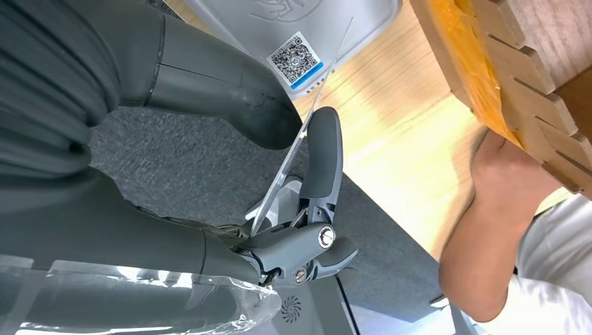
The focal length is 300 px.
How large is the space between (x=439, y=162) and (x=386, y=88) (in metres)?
0.13

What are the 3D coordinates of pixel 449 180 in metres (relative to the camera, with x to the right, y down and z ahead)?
(0.181, 0.011, 0.351)

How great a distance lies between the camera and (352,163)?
11.67 inches

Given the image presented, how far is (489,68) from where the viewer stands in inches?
6.50

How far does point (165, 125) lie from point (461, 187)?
1.03m

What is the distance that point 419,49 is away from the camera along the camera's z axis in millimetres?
231

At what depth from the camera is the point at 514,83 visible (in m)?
0.15

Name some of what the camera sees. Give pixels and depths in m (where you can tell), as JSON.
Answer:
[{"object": "ID card", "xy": [308, 122]}, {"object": "card reader", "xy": [300, 28], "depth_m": 0.163}]

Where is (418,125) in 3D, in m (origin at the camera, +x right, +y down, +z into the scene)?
(0.117, -0.043, 0.284)

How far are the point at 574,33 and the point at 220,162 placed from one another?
120.6cm

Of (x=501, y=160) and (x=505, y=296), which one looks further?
(x=505, y=296)

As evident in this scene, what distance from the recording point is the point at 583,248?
1.952ft

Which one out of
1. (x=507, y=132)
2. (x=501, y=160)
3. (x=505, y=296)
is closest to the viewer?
(x=507, y=132)

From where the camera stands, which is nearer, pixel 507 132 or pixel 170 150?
pixel 507 132

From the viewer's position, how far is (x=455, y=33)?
17.2 centimetres

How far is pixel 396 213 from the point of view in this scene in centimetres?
37.2

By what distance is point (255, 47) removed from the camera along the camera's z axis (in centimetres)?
16.5

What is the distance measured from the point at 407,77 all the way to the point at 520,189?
177 mm
